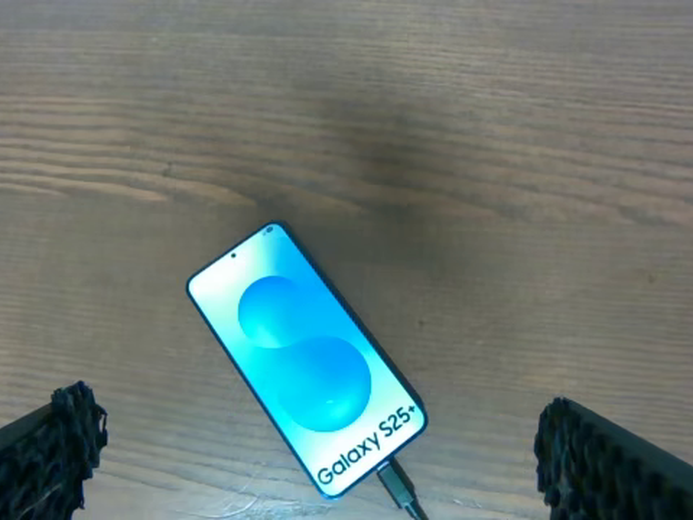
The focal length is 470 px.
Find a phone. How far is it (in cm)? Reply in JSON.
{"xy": [338, 399], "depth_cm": 26.8}
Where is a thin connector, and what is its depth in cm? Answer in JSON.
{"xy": [393, 477], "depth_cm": 26.2}
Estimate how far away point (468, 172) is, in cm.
31.8
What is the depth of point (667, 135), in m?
0.32
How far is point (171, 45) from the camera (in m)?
0.36
